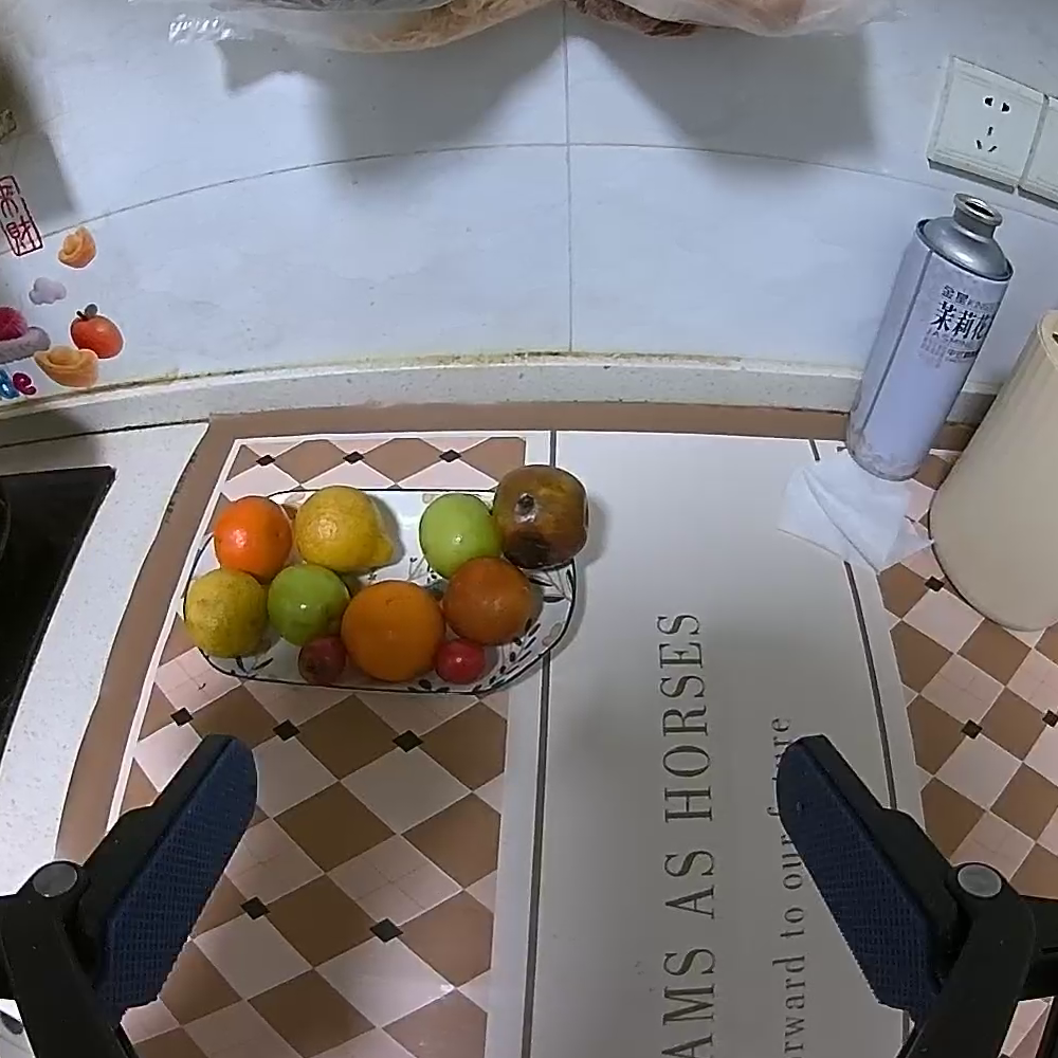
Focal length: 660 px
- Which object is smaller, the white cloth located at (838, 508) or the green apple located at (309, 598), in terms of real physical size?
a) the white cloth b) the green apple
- b) the green apple
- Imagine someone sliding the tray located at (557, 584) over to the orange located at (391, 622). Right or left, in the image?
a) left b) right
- a) left
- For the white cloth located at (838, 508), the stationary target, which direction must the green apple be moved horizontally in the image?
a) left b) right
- b) right
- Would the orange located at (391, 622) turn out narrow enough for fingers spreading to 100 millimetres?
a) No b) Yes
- b) Yes
